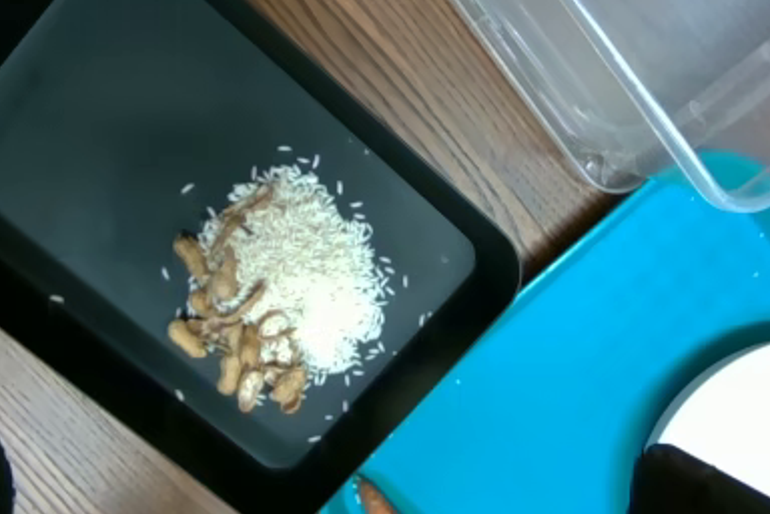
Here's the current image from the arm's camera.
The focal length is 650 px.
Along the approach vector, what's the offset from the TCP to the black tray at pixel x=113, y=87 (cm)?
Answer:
25 cm
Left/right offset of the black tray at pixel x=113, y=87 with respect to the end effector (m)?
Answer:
left by 0.10 m
